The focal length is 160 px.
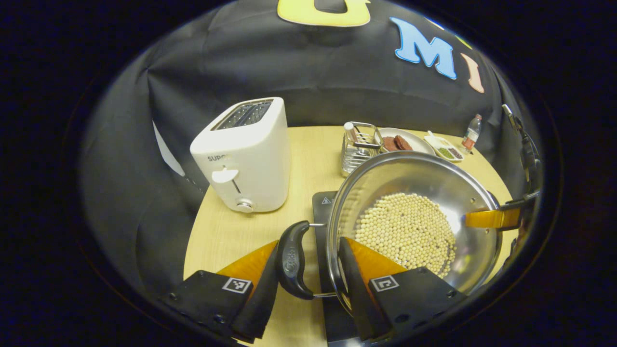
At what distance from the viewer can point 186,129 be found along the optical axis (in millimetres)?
437

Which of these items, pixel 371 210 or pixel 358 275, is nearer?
pixel 358 275

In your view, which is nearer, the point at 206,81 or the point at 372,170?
the point at 372,170

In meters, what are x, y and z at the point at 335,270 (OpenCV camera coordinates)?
(0.021, 0.084, 0.096)

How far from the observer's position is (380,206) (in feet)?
0.664

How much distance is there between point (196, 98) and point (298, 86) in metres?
0.360

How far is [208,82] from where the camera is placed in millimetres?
329

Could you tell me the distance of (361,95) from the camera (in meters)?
0.424

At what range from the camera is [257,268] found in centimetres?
8.8

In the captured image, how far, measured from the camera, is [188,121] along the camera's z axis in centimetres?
42.2

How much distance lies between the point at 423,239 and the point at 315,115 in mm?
493

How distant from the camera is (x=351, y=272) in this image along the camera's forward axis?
84 millimetres

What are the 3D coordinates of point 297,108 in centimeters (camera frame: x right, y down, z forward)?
(-3.5, -24.9, 46.6)

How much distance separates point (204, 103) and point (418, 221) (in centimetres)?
67.4

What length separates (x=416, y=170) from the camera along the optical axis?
20.1 centimetres

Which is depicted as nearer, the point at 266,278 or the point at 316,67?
the point at 266,278

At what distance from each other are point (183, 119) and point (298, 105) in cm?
44.9
